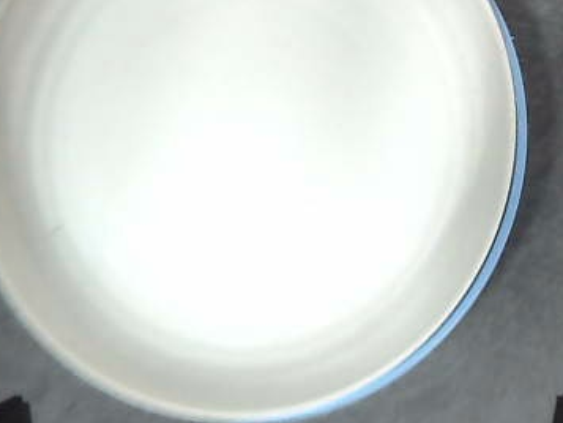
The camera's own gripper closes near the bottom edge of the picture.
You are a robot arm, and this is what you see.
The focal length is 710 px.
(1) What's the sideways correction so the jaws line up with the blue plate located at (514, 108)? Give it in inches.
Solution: Around 2.9 inches right.
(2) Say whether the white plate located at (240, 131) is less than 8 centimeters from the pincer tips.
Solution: no
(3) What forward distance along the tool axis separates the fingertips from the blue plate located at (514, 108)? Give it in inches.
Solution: Around 5.3 inches to go.
